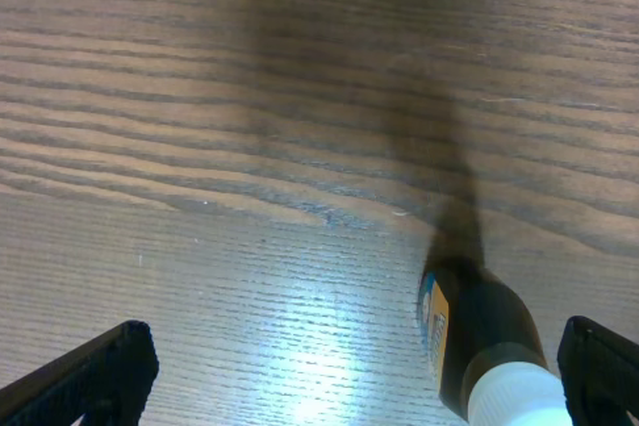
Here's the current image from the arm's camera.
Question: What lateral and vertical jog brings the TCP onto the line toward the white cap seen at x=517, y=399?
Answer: The lateral and vertical move bringing the gripper in line with the white cap seen at x=517, y=399 is 1.7 in to the right and 0.9 in down.

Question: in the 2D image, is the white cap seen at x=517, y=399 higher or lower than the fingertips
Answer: In the 2D image, the white cap seen at x=517, y=399 appears lower than the fingertips.

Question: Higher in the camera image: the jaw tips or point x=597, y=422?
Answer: In the camera image, the jaw tips appear higher than point x=597, y=422.

